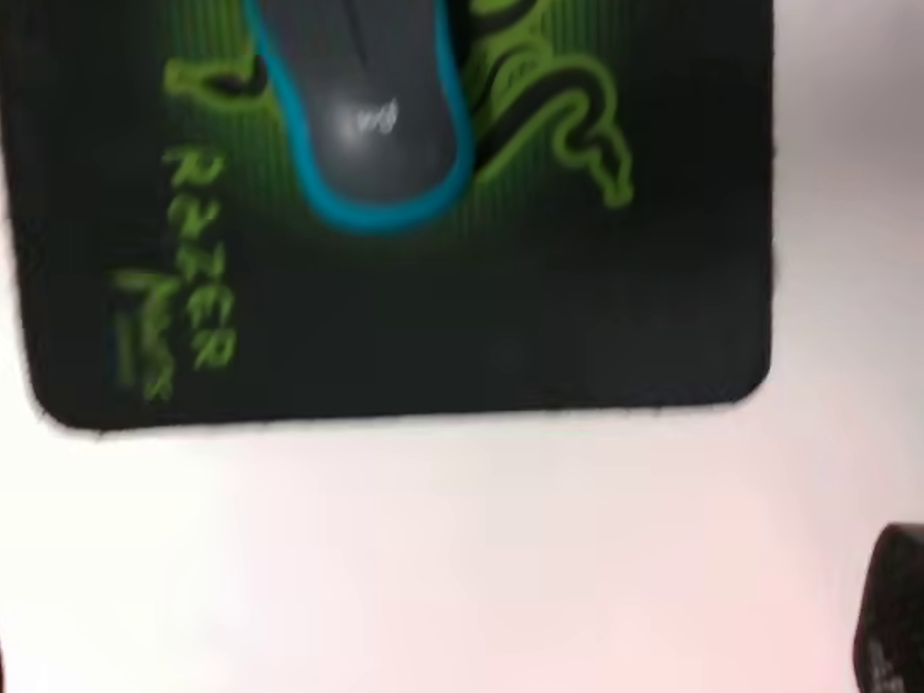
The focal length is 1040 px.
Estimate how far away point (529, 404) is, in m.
0.355
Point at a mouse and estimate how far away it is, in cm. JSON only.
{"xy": [348, 21], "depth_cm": 30.0}
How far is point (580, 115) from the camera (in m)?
0.339
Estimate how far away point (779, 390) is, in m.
0.357
